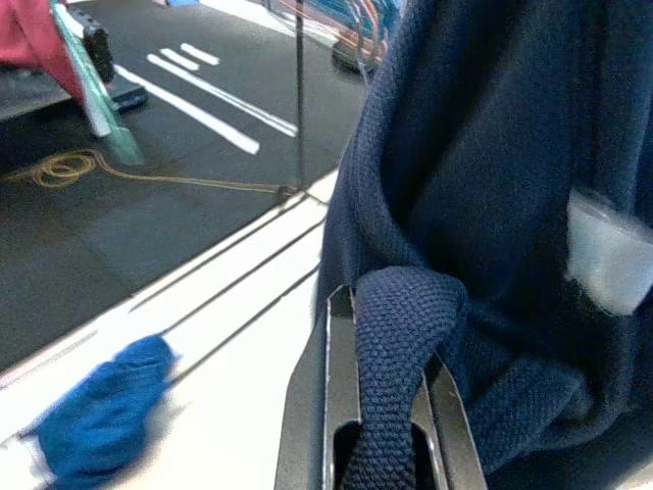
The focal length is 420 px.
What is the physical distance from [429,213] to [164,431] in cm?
87.2

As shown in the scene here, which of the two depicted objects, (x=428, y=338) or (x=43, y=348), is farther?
(x=43, y=348)

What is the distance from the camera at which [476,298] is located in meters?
0.097

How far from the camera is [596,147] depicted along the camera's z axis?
0.080m

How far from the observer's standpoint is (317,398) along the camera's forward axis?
0.066 metres

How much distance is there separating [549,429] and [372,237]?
6.4 cm

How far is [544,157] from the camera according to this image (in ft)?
0.272

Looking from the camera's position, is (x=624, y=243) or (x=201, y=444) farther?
(x=201, y=444)

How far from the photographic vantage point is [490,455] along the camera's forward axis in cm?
8.6

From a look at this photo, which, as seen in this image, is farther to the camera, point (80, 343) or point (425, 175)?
point (80, 343)

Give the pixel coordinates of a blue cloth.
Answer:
(97,429)

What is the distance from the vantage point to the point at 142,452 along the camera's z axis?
762 mm

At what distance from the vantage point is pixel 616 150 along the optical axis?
77mm

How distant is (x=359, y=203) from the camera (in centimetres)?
9.3

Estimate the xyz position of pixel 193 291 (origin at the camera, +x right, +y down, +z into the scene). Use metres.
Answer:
(-0.340, 0.130, 1.025)

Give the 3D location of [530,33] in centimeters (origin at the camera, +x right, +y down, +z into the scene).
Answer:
(3.7, -3.8, 7.6)
